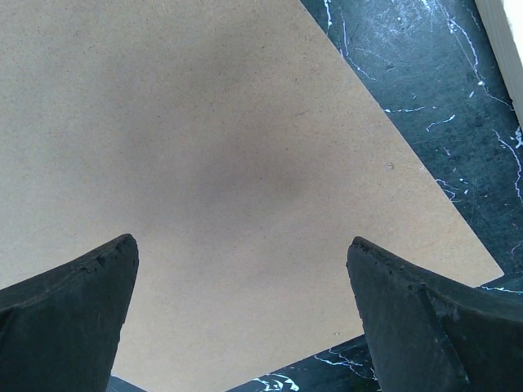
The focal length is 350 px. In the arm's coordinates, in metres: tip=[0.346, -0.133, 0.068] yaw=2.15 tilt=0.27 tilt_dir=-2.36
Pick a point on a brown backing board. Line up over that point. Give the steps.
Brown backing board: at (175, 122)
Where the gripper would land: (247, 182)
Error right in the image ≈ -0.034 m
Error up in the image ≈ 0.033 m
Image right, in the arm's axes = (cos(yaw), sin(yaw)) = (cos(2.15), sin(2.15)) = (-0.547, 0.837)
Image up, in the arm's axes = (-sin(yaw), cos(yaw)) = (-0.837, -0.547)
Move = error right · image right + error up · image up = -0.034 · (-0.547, 0.837) + 0.033 · (-0.837, -0.547) = (-0.009, -0.047) m
Goal = tip + move = (0.346, -0.133) + (-0.009, -0.047) = (0.337, -0.180) m
Length of the move = √((-0.009)² + (-0.047)²) = 0.048 m
Lined up already (within 0.02 m)? 0.048 ≥ 0.02, so no
